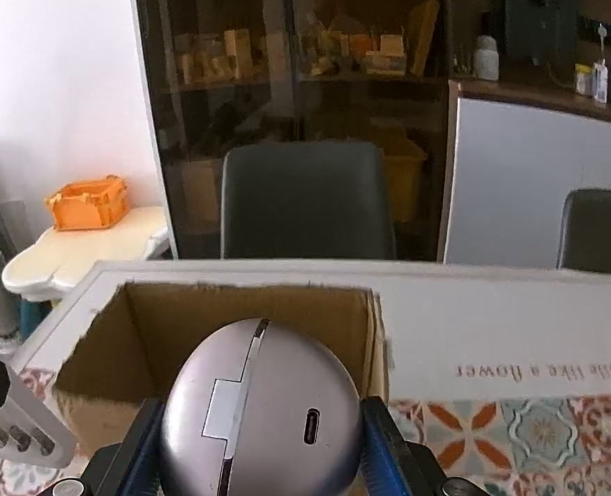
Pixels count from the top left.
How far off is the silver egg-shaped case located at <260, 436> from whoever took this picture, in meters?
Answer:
Around 0.087 meters.
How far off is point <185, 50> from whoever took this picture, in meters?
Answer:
Around 1.126 meters.
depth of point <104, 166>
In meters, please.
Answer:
Around 1.604 meters.
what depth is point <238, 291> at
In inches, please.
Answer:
Around 14.3 inches.
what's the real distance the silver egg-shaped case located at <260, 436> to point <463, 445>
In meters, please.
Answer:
Around 0.367 meters.
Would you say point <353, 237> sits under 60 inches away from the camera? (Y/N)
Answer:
Y.
